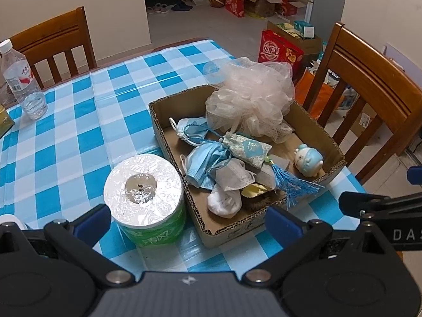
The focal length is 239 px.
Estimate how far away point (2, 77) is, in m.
1.593
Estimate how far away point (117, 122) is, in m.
0.485
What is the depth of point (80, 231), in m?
0.099
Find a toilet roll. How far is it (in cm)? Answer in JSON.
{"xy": [145, 191], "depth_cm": 27.4}
